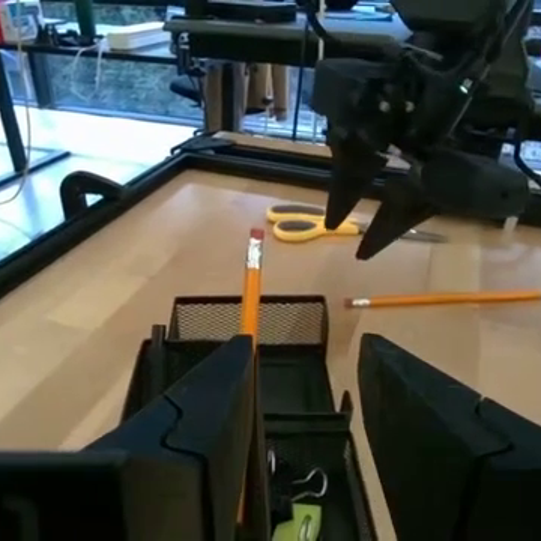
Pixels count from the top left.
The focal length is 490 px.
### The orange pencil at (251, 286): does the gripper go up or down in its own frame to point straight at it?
down

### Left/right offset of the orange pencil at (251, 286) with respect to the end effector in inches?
left 0.5 in

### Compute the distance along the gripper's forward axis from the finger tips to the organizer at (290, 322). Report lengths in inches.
around 8.8 in

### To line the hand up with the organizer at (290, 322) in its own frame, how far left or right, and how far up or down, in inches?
right 0.5 in, down 3.8 in

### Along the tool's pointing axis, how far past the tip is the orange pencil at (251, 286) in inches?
around 4.5 in

